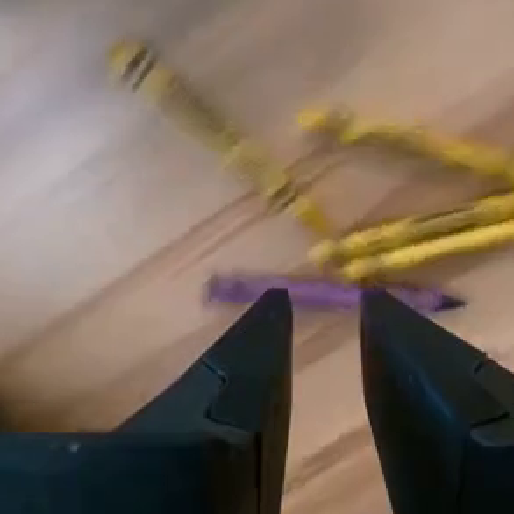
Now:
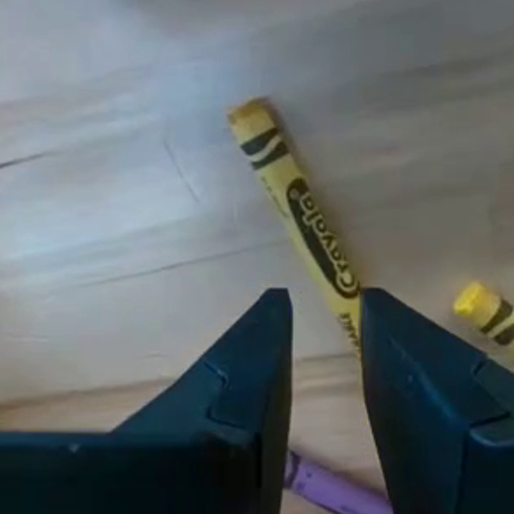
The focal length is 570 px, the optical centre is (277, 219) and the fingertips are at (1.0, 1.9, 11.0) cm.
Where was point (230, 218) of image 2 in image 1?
[131, 131]
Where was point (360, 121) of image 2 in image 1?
[197, 28]
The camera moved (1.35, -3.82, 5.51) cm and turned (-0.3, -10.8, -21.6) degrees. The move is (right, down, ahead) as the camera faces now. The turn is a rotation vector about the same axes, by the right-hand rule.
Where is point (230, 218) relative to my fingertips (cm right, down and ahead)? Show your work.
Same point in image 1: (131, 131)
Lens distortion: small
With the camera's turn undone = (131, 131) rotated by (0.3, 10.8, 21.6) degrees = (281, 103)
Shift in y = 103 - 218 = -115 px
Pixels from centre = 103 - 219 = -116 px
Depth = (focal length · move down - pixels from centre · move ahead) / shift = (570 · (-3.82) - (-116) · 5.51) / (-115) = (-2177.4 - (-639.16)) / (-115) = -1538.24 / (-115) = 13.4 cm
Right of the camera = (x - centre x) · depth / focal length = (230 - 277) · 13.4 / 570 = -1.1 cm
Down from the camera = (y - centre y) · depth / focal length = (218 - 219) · 13.4 / 570 = 0.0 cm
Offset = (right, down, depth) - fingertips = (-1.1, 0.0, 13.4) - (1.0, 1.9, 11.0) = (-2.1, -1.9, 2.4) cm
Would closing now pinch that exact spot? no
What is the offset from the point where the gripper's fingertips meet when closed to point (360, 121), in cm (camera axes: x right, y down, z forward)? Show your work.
Same point in image 1: (197, 28)
Lens distortion: small
With the camera's turn undone = (197, 28) rotated by (0.3, 10.8, 21.6) degrees = (379, 28)
Shift in y = 28 - 121 = -93 px
Pixels from centre = 28 - 219 = -191 px
Depth = (focal length · move down - pixels from centre · move ahead) / shift = (570 · (-3.82) - (-191) · 5.51) / (-93) = (-2177.4 - (-1052.41)) / (-93) = -1124.99 / (-93) = 12.1 cm
Right of the camera = (x - centre x) · depth / focal length = (360 - 277) · 12.1 / 570 = 1.8 cm
Down from the camera = (y - centre y) · depth / focal length = (121 - 219) · 12.1 / 570 = -2.1 cm
Offset = (right, down, depth) - fingertips = (1.8, -2.1, 12.1) - (1.0, 1.9, 11.0) = (0.8, -4.0, 1.1) cm
Would closing now pinch that exact spot? no
